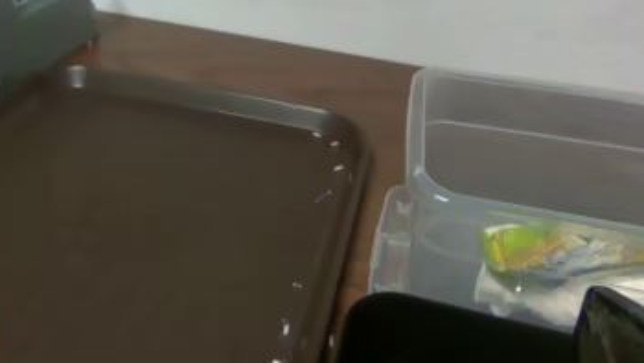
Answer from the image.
To center on the brown serving tray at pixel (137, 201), the arm must translate left.
Measured along the approach axis, the fingertips are short of the brown serving tray by 26.1cm.
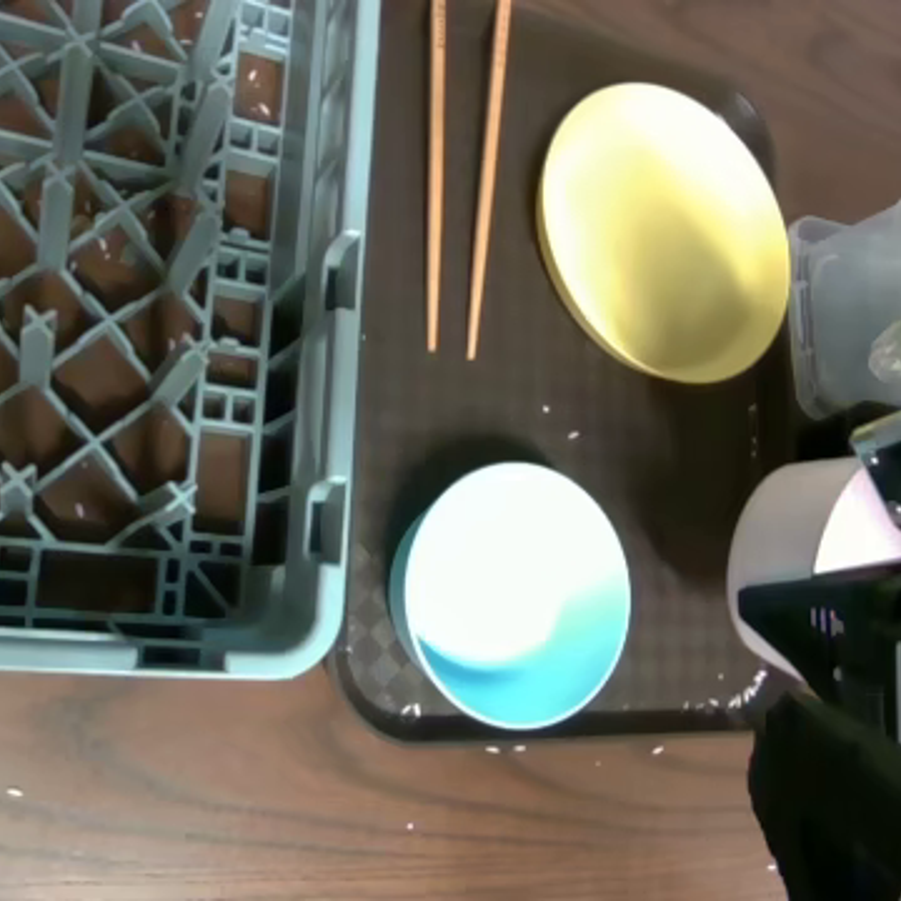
To center on the light-blue bowl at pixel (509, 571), the arm must translate right.
Measured along the approach axis, the fingertips are short of the light-blue bowl by 27.3cm.
